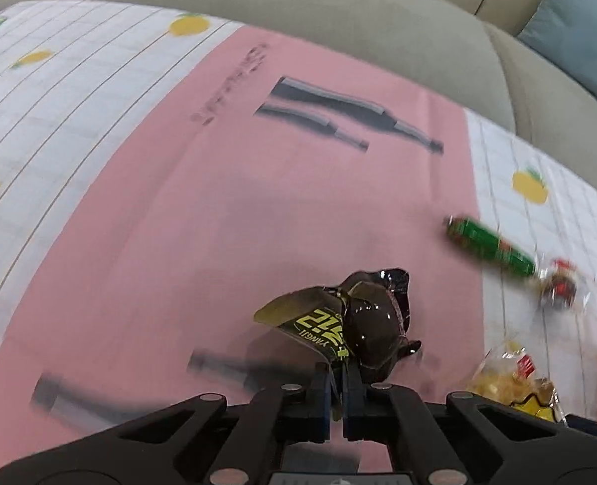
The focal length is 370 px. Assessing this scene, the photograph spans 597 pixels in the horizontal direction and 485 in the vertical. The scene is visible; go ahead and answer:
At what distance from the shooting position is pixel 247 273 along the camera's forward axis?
0.216 meters

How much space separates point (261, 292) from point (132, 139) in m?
0.156

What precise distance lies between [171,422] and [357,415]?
1.94 inches

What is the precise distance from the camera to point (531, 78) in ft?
1.966

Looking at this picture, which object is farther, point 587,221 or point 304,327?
point 587,221

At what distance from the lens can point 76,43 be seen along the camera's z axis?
317mm

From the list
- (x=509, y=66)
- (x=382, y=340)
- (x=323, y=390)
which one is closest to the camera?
(x=323, y=390)

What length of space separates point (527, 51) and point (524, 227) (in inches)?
28.06

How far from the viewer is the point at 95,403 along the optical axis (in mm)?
154

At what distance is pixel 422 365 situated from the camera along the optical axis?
0.209 m

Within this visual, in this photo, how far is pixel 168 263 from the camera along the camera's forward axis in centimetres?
20.7

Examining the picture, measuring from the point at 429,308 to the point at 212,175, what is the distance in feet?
0.566

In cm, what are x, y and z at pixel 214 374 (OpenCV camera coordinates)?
(-4.4, 6.6, 17.9)

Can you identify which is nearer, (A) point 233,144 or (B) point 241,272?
(B) point 241,272

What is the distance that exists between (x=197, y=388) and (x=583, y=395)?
0.299 m

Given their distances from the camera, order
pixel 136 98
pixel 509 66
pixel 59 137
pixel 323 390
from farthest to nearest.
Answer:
pixel 509 66, pixel 136 98, pixel 59 137, pixel 323 390

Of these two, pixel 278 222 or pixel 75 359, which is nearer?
pixel 75 359

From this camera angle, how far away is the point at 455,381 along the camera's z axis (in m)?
0.207

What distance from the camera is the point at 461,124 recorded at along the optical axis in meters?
0.385

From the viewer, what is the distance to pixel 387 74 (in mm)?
403

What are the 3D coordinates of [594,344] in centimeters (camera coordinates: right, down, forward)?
(27.5, 8.9, 25.7)

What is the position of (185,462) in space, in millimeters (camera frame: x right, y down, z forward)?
(-25, 44, 64)

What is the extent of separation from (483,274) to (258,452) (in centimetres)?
25.0
